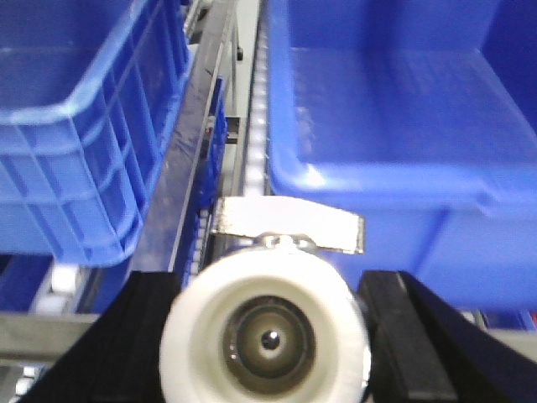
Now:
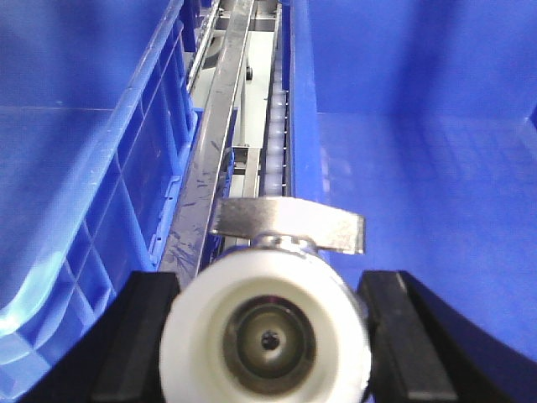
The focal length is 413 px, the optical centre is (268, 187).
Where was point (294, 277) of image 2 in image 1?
moved
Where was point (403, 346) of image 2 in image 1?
on the gripper
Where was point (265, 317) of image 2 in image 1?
moved
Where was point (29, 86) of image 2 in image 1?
[42, 27]
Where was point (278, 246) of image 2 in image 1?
moved
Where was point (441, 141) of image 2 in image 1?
[404, 65]
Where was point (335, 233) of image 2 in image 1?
moved
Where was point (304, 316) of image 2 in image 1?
moved
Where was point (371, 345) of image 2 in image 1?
on the gripper
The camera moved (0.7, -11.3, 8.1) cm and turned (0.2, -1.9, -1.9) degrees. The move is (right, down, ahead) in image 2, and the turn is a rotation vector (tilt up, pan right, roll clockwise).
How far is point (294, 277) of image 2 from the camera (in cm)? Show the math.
In image 1: it moved, so can't triangulate
Depth by eye ≈ 9.0 cm
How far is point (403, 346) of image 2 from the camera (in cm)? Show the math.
In image 1: it moves with the camera, so can't triangulate
Depth by eye ≈ 8.2 cm
